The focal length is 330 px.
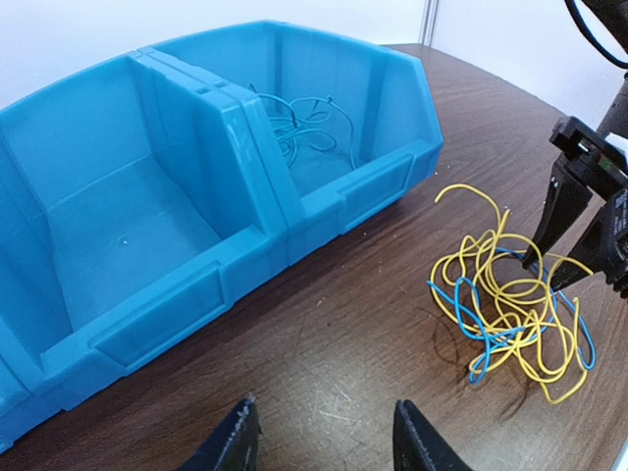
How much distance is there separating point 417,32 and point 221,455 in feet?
3.064

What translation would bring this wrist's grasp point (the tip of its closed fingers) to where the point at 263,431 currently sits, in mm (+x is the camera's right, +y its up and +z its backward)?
(-31, -42, -56)

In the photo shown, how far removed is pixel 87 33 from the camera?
1.176ft

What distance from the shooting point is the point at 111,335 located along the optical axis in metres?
0.124

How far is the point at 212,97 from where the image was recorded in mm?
147

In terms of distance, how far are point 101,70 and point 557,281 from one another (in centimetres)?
40.3

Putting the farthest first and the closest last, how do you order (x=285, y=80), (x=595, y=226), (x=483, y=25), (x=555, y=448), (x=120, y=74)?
(x=483, y=25)
(x=285, y=80)
(x=120, y=74)
(x=595, y=226)
(x=555, y=448)

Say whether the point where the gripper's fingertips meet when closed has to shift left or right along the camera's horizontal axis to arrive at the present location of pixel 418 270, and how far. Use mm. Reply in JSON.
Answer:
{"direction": "right", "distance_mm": 66}

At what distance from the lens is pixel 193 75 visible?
0.563ft

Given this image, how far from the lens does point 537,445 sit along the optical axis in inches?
5.47

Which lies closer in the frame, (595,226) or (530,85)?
(595,226)

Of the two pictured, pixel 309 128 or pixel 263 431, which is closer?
pixel 263 431

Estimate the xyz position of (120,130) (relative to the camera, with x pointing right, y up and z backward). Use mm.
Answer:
(-193, 110, -263)

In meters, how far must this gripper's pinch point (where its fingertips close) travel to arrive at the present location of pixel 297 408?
0.074

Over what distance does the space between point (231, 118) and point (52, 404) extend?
0.166m

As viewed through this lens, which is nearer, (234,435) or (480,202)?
(234,435)

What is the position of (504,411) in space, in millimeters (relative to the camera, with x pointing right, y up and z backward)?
(106, -96, -155)

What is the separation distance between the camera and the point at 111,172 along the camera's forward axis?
0.920 feet

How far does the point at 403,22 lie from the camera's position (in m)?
0.677

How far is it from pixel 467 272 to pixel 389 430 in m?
0.127

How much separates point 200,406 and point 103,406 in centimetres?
6.1

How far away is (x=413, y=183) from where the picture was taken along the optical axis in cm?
24.5

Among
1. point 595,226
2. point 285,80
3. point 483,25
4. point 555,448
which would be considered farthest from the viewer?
point 483,25

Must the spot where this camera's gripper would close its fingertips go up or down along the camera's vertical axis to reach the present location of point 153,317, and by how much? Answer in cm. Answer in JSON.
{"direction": "up", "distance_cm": 2.0}

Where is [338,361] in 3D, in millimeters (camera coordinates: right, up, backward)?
(9, -65, -178)

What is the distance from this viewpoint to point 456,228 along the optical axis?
255mm

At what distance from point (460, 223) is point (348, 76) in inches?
6.22
